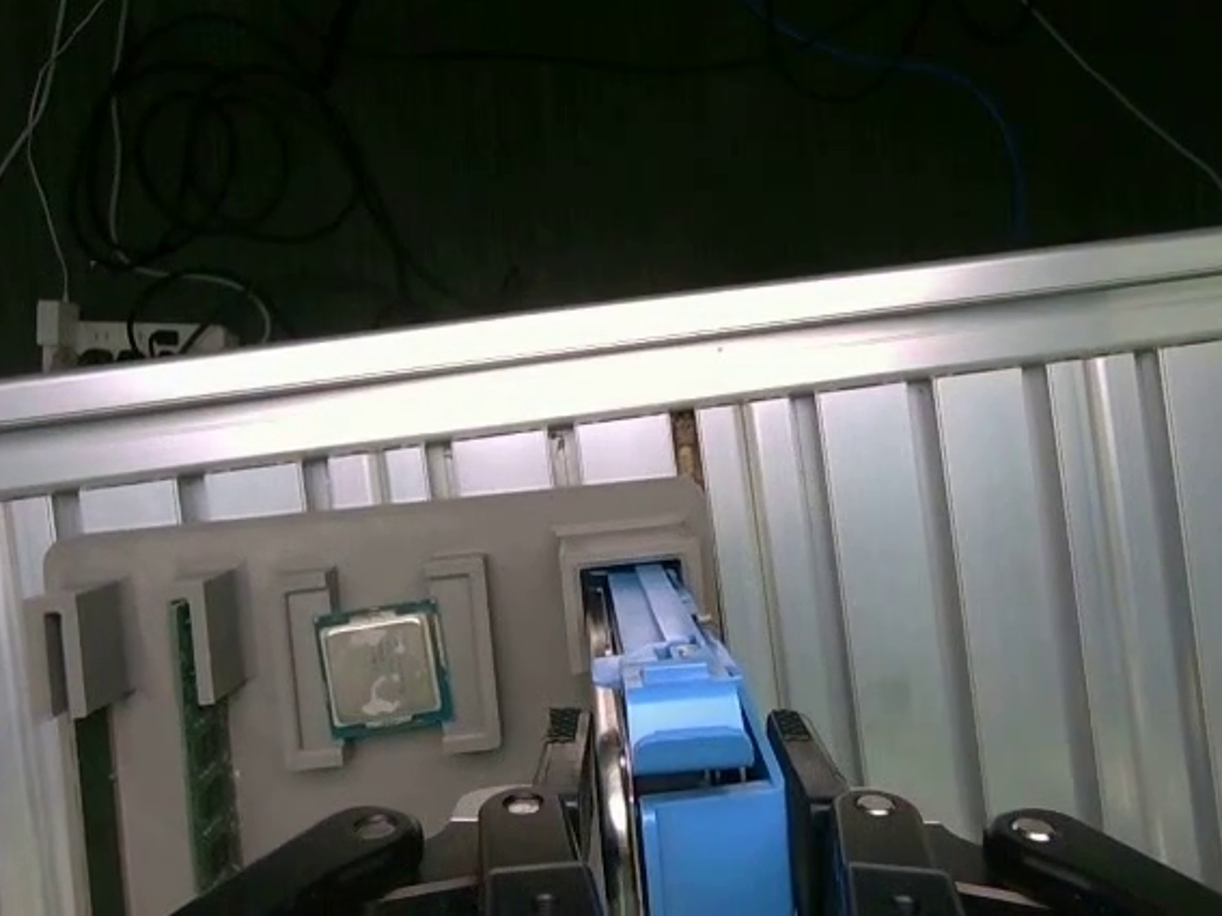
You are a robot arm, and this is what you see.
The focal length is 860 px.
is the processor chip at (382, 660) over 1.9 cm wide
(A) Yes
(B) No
(A) Yes
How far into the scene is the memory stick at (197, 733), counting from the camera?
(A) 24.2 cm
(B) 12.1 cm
(A) 24.2 cm
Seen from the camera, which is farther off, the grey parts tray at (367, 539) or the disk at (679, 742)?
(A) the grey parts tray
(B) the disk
(A) the grey parts tray
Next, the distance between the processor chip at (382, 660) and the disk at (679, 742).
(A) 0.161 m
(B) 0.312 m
(A) 0.161 m
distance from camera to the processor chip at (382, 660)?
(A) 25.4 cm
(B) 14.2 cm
(A) 25.4 cm
